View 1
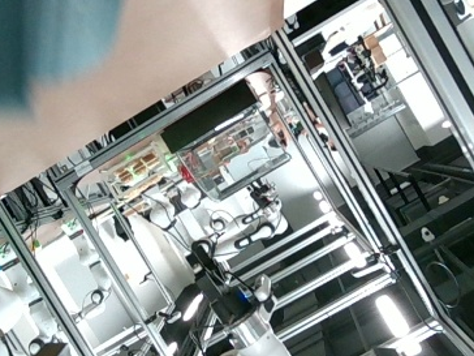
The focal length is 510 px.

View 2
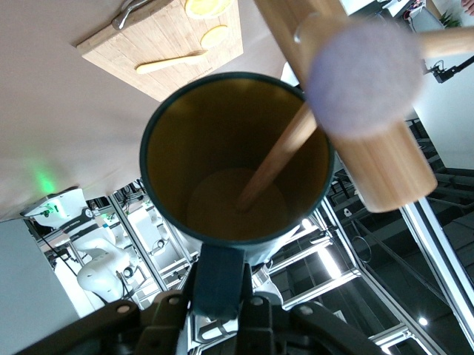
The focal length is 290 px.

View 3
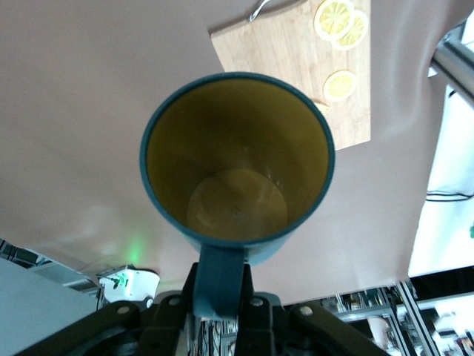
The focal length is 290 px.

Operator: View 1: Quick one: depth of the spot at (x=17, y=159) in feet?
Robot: 4.8 ft
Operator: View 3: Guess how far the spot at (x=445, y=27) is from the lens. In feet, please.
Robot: 1.5 ft
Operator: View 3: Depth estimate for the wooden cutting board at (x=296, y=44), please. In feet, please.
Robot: 1.5 ft
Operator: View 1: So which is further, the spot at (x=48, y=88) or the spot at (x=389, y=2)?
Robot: the spot at (x=48, y=88)
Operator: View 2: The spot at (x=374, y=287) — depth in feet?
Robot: 5.0 ft
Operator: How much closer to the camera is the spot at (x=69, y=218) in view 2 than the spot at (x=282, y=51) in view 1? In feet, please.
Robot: 2.1 ft
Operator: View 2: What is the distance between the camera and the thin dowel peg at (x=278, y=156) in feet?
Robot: 0.4 ft
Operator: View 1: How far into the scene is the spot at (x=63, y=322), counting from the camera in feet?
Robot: 6.9 ft
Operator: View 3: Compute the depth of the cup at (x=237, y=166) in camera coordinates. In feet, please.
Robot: 0.7 ft
